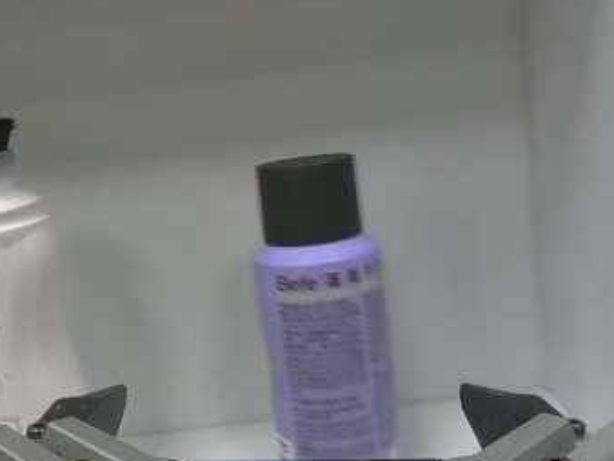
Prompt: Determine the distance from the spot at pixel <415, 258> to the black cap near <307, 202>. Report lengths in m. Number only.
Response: 0.095

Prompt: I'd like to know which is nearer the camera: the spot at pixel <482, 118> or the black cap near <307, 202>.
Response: black cap near <307, 202>

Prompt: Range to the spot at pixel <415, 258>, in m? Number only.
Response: 0.314

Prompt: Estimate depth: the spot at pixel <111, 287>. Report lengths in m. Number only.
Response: 0.309

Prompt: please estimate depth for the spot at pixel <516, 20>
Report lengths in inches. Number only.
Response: 11.7

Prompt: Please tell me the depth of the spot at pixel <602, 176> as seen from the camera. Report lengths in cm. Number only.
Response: 24.6

